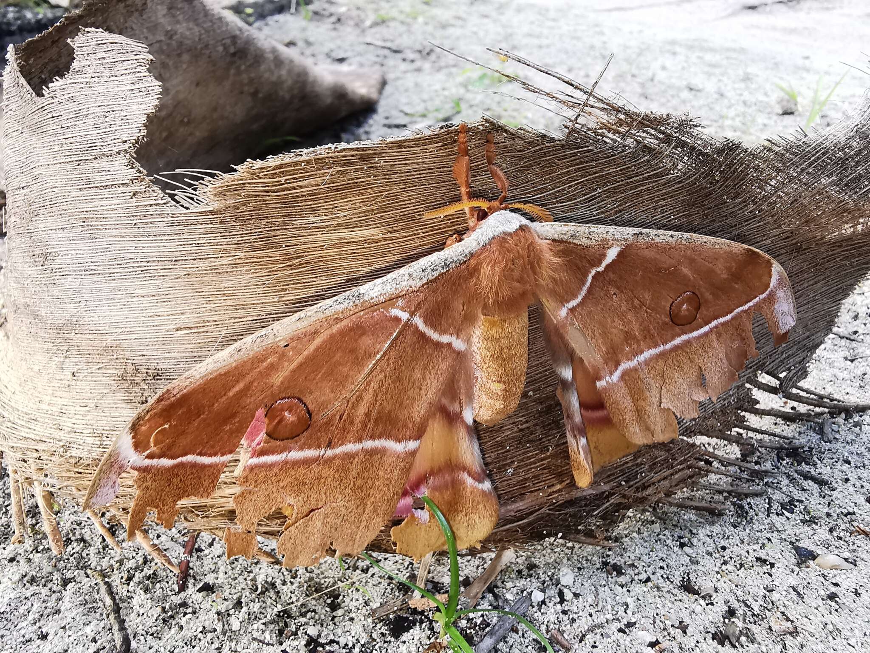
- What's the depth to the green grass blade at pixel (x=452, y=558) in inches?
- 5.9 inches
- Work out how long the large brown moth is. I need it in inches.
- 4.9 inches
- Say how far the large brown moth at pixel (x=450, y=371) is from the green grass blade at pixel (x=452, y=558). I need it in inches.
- 1.3 inches
